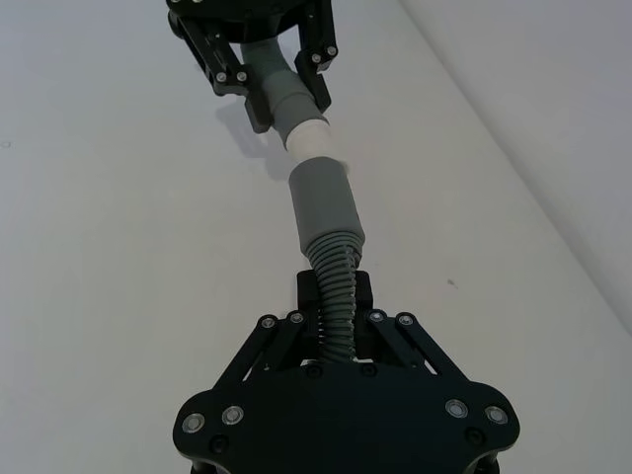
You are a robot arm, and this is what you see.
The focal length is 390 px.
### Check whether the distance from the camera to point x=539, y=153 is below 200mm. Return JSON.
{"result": false}

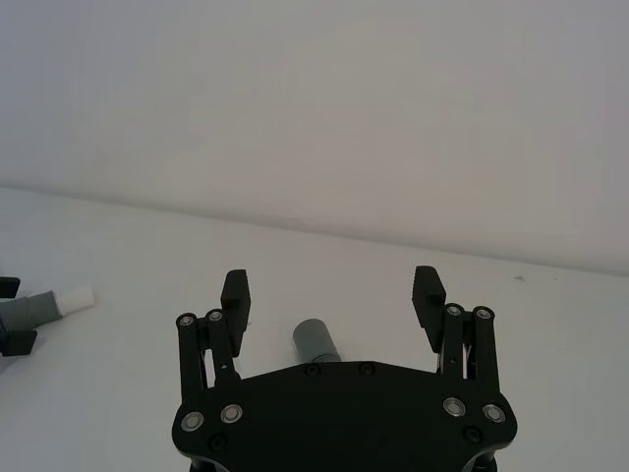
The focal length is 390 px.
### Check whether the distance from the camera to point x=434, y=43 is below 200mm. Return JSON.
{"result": false}

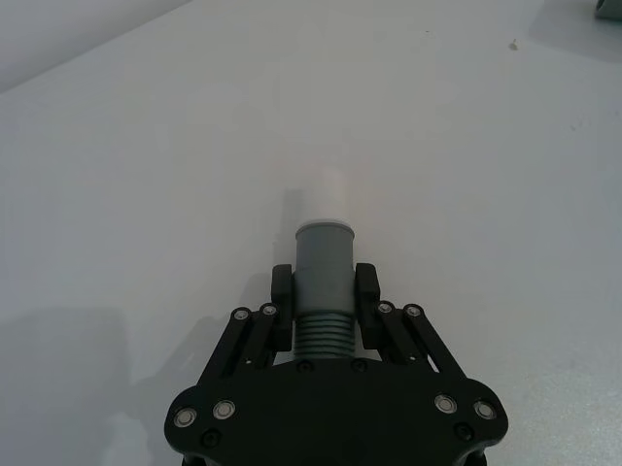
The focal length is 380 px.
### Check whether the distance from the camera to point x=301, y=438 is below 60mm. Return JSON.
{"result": false}

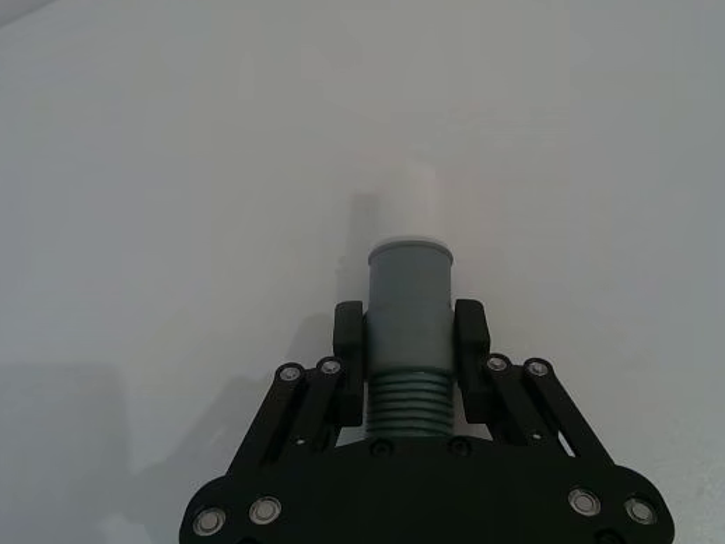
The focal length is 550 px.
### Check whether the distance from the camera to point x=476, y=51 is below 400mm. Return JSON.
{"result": true}

